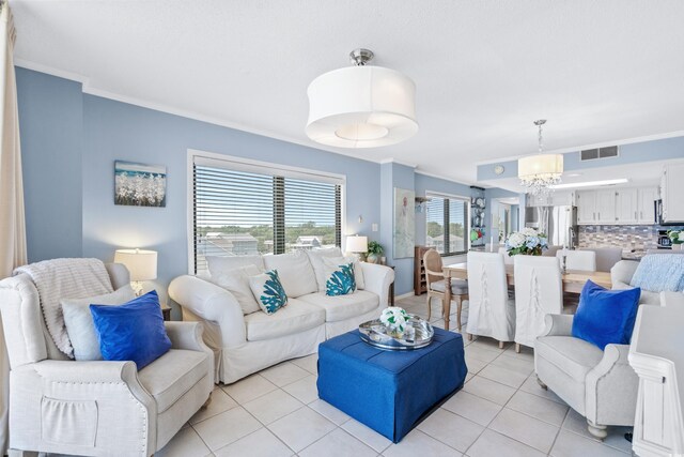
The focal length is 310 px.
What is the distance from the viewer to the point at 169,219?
3.14 m

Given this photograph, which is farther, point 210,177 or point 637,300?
point 210,177

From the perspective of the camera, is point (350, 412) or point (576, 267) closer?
point (350, 412)

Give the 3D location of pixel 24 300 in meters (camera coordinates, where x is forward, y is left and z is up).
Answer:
(1.62, 1.66, -0.37)

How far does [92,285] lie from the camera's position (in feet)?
6.93

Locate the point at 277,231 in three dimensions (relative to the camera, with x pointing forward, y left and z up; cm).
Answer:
(411, 86, -4)

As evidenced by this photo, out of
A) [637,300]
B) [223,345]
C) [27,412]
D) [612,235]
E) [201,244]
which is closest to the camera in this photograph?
[27,412]

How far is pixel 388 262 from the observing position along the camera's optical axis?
5348mm

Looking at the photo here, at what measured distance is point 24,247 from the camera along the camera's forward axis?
198 cm

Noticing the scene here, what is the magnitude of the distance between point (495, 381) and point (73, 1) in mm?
3783

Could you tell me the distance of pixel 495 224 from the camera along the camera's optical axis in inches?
354

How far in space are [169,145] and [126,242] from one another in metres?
1.04

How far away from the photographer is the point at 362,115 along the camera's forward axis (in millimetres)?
1583

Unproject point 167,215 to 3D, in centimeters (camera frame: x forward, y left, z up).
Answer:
(312, 176, 13)

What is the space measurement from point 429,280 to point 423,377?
2.43 meters

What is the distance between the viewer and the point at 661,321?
1.25 m

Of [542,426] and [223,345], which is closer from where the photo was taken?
[542,426]

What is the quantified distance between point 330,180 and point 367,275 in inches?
62.5

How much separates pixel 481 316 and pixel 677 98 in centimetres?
265

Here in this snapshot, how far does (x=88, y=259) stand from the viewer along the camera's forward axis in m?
2.21

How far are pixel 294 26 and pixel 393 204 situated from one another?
12.4 ft

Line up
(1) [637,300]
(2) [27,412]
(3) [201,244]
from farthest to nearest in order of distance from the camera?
(3) [201,244] → (1) [637,300] → (2) [27,412]

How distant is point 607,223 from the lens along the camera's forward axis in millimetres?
6441
